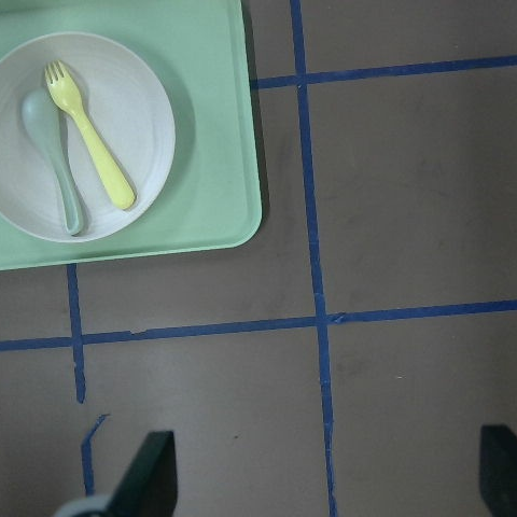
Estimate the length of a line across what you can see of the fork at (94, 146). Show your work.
Actual size ≈ 16.5 cm
Opposite edges: (48, 63), (128, 207)
Size in the image = √((128 − 48)² + (207 − 63)²) = 165 px
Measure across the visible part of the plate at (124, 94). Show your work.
Actual size ≈ 19.9 cm
Opposite edges: (71, 32), (71, 241)
Size in the image = 241 − 32 = 209 px
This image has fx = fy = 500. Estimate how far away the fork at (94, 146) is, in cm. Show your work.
Depth = focal length × actual size ÷ size in the image = 500 × 16.5 ÷ 165 = 50.0 cm
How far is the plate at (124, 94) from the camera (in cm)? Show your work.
Depth = focal length × actual size ÷ size in the image = 500 × 19.9 ÷ 209 = 47.6 cm
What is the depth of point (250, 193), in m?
0.489
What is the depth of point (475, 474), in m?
0.495
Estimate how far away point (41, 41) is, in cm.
47.3
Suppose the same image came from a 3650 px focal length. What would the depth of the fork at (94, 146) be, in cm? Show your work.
Depth = focal length × actual size ÷ size in the image = 3650 × 16.5 ÷ 165 = 365.0 cm
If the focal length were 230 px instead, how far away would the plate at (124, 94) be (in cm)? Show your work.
Depth = focal length × actual size ÷ size in the image = 230 × 19.9 ÷ 209 = 21.9 cm
